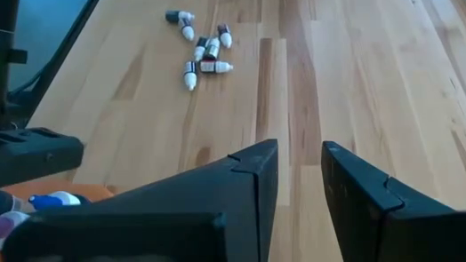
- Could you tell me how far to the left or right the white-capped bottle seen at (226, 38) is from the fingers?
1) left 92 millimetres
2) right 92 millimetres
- 1) left 92 millimetres
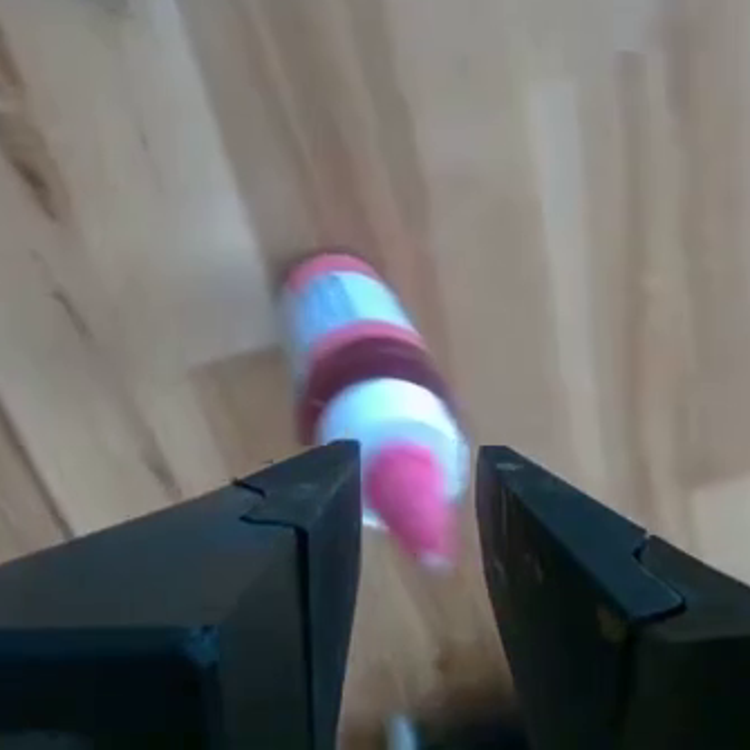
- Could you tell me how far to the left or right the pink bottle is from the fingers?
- left 8 millimetres
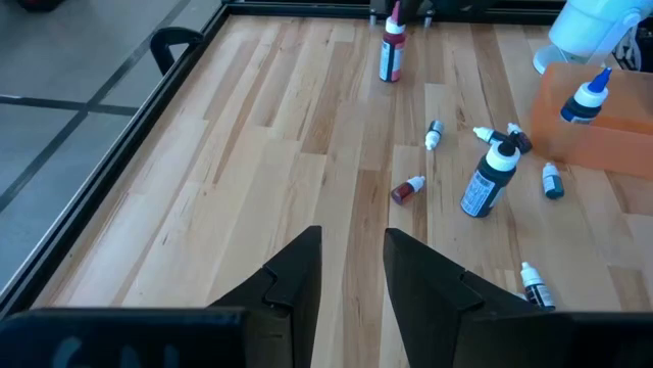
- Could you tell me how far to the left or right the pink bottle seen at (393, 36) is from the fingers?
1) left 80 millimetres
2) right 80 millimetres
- 2) right 80 millimetres
